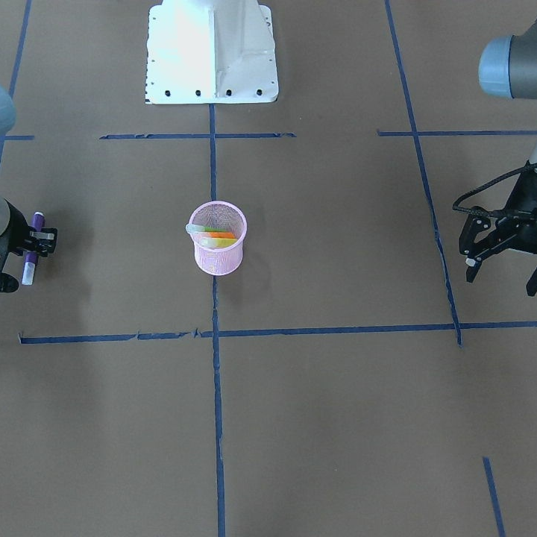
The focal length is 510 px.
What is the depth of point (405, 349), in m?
0.839
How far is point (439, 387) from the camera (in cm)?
81.7
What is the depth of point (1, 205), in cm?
65.8
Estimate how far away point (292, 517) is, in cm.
72.8
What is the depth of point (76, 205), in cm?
91.9
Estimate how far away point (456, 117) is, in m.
1.038
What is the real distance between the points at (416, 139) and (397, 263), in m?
0.277
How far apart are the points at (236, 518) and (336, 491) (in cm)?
15.0
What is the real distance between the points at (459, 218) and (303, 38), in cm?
51.8
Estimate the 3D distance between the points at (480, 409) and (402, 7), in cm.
89.1
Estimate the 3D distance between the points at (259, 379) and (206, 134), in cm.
48.4
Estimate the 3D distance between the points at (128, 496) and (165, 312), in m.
0.278
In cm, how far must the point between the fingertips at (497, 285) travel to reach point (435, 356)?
19.2
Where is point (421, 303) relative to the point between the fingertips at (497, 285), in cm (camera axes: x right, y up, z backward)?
-4.0, -3.6, -18.5
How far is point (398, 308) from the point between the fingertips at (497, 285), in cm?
19.9
